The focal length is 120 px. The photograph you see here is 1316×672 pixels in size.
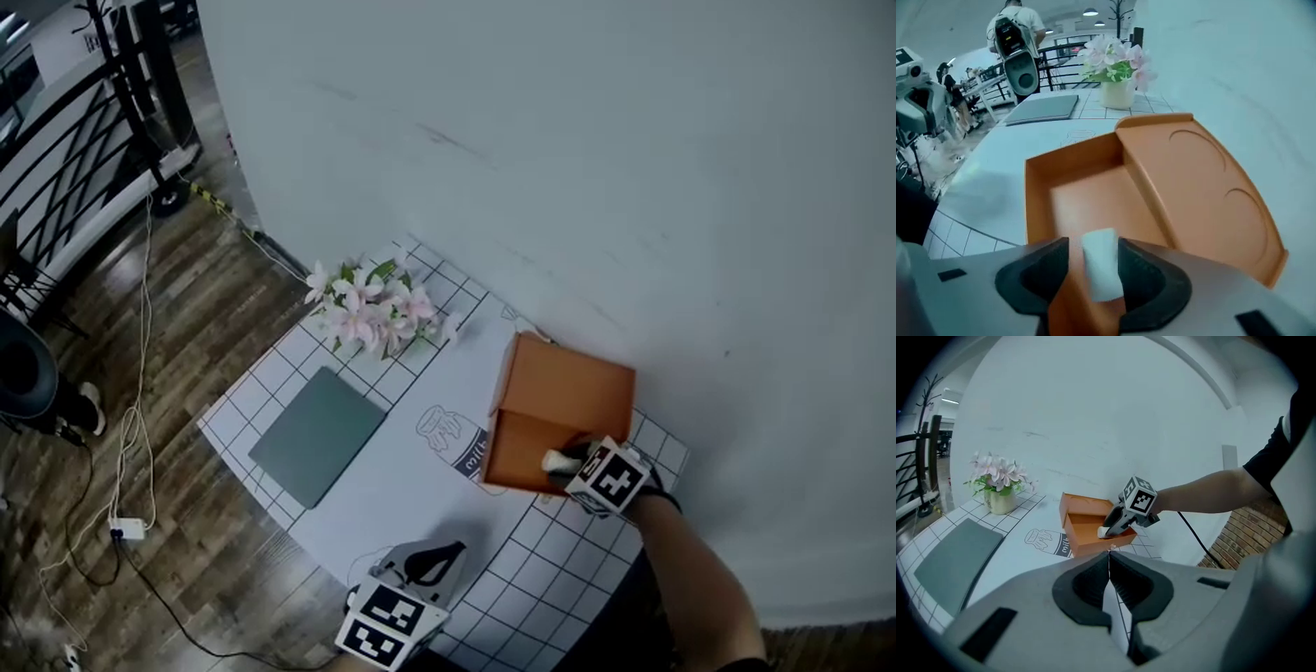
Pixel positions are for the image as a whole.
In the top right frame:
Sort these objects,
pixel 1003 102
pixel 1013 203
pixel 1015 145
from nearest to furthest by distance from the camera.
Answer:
pixel 1013 203, pixel 1015 145, pixel 1003 102

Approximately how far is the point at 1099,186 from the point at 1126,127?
92mm

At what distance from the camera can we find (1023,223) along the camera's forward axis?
147 millimetres

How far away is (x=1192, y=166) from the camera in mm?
132

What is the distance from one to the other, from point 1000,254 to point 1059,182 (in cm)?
14.1

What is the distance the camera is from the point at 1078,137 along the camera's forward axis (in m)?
0.266

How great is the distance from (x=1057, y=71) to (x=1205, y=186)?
3.101 meters

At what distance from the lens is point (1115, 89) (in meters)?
0.303

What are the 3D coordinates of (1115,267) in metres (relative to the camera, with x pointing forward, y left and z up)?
(0.089, -0.010, -0.086)

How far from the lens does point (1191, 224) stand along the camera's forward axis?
0.301 ft

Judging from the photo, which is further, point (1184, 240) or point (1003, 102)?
point (1003, 102)

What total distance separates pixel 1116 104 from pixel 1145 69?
0.127m

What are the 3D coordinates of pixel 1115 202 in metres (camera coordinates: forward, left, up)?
(0.167, -0.014, -0.048)

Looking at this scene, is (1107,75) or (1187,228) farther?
(1107,75)

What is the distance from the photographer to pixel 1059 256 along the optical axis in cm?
7.5

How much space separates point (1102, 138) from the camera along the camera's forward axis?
0.170 metres

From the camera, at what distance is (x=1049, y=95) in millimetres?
438
